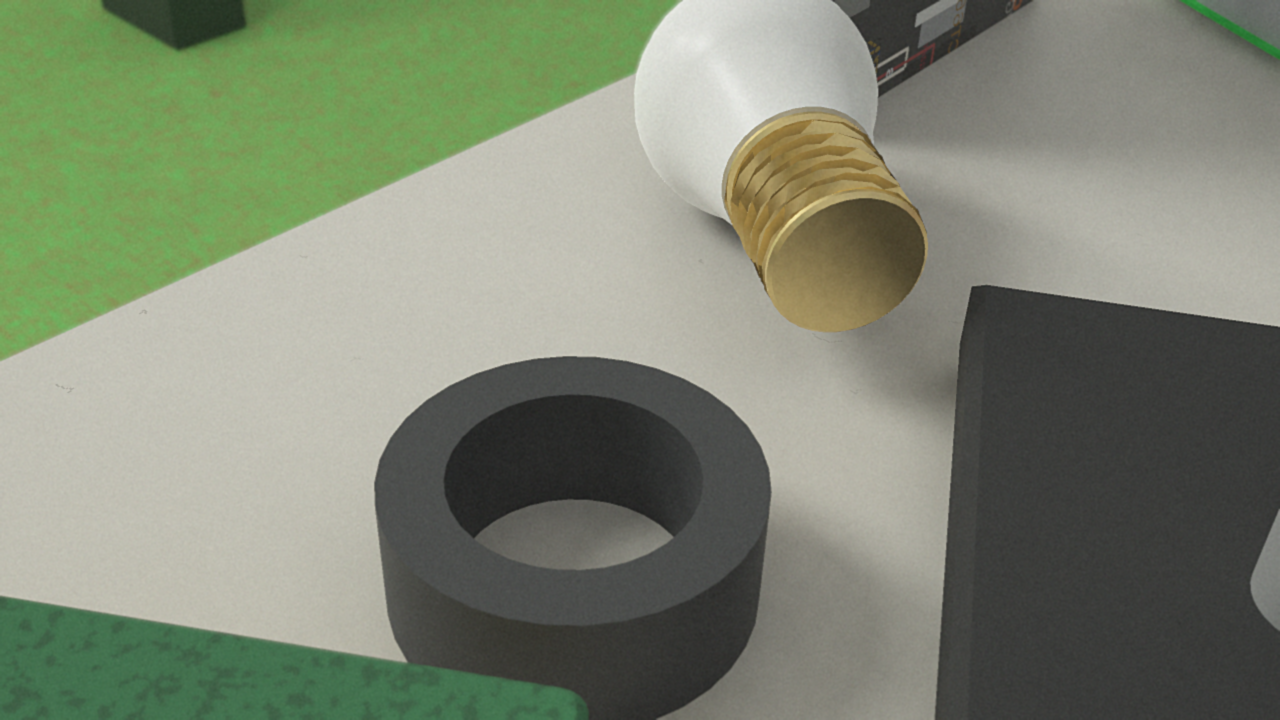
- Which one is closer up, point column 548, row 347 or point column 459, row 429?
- Point column 459, row 429.
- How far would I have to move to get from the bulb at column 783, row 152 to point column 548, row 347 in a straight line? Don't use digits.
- Five centimetres.
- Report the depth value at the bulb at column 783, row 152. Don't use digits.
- Twenty-one centimetres.
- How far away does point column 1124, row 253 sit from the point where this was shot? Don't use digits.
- Twenty-five centimetres.
